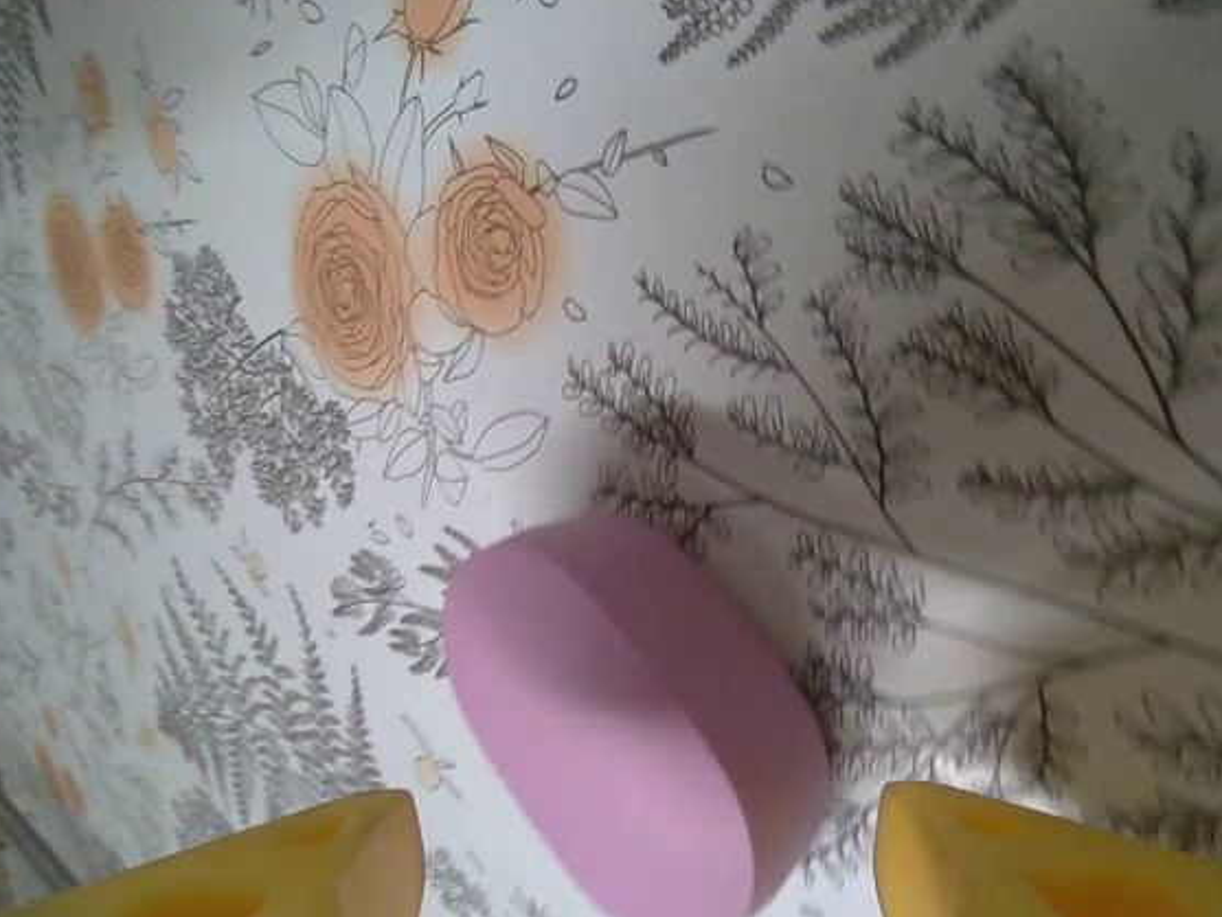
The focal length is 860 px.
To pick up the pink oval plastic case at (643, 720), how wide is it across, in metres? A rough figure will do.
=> 0.05
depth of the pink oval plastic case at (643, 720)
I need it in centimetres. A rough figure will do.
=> 10
